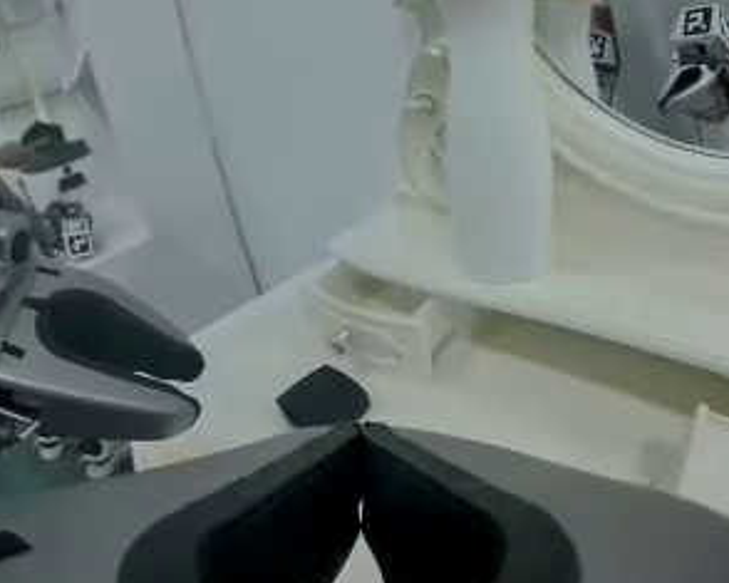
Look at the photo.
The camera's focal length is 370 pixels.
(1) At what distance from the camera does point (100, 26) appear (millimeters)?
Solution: About 623 mm from the camera.
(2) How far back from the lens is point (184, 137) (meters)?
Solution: It's about 0.867 m away.
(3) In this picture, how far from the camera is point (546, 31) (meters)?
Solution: About 0.297 m from the camera.
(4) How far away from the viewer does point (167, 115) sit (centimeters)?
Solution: Estimated at 81.4 cm.
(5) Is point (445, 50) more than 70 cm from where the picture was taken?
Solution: No.
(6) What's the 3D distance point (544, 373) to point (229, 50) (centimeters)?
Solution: Roughly 82.0 cm.
